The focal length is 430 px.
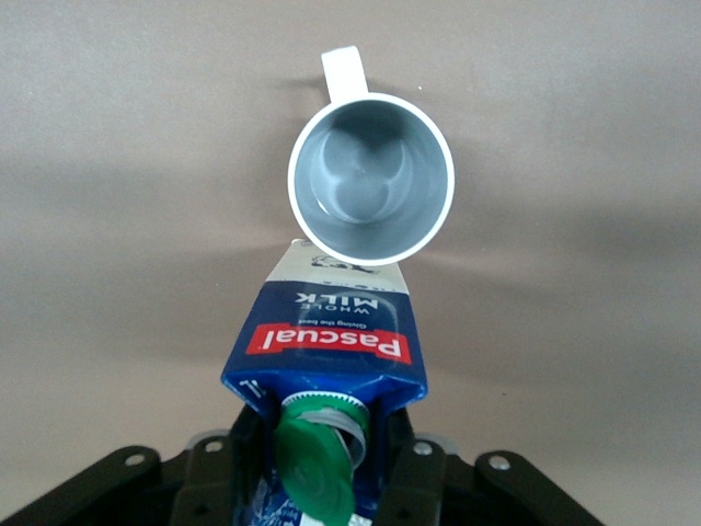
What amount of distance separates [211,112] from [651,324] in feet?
1.195

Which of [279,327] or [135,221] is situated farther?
[135,221]

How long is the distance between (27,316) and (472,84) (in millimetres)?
364

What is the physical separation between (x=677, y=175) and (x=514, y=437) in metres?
0.237

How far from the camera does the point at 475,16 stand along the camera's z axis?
0.270 meters

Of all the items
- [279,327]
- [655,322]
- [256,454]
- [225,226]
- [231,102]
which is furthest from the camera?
[655,322]

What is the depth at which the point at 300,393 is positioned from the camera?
133 millimetres

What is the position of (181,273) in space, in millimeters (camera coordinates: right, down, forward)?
(-127, 4, 312)

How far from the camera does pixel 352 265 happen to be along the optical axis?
22.6cm

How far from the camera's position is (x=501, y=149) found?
29.3 cm

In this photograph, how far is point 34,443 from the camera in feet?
1.140

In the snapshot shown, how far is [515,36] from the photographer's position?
0.274 meters

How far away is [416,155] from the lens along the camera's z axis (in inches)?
10.02

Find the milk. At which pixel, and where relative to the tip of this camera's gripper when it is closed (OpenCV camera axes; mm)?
[328, 361], offset (2, -32, -28)

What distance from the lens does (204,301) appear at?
318mm

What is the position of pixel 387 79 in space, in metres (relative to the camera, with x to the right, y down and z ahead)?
(0.022, -0.124, 0.279)

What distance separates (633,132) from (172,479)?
1.105 ft

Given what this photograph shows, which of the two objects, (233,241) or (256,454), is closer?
(256,454)
